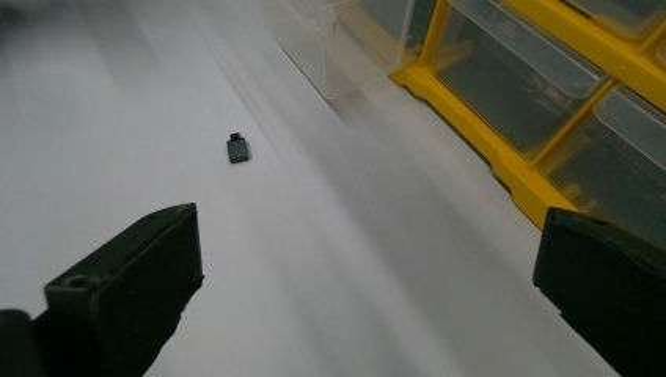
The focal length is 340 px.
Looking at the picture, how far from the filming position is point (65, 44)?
0.33 metres

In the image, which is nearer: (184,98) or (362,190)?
(362,190)

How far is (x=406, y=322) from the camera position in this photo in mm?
210

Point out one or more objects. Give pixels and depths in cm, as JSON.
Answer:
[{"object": "small dark adapter", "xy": [237, 148], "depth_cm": 26.5}]

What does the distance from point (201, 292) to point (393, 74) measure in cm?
23.7

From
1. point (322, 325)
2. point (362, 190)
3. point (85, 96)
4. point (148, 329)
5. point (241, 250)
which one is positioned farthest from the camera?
point (85, 96)

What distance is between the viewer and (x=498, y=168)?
0.25m

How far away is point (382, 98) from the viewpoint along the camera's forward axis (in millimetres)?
306

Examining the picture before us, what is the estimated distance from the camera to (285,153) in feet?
0.89

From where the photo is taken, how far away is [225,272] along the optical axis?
0.22 metres

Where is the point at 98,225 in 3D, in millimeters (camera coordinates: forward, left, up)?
(237, 164, -26)

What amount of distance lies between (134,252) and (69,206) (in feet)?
0.77

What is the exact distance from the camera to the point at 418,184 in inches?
10.29

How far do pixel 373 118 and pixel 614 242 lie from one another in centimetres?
23.8

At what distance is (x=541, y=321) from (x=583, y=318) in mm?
166

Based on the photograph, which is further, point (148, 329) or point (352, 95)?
point (352, 95)

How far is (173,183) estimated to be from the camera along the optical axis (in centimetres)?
25.6

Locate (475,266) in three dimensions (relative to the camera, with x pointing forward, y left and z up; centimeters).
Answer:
(23.0, -9.6, -5.3)
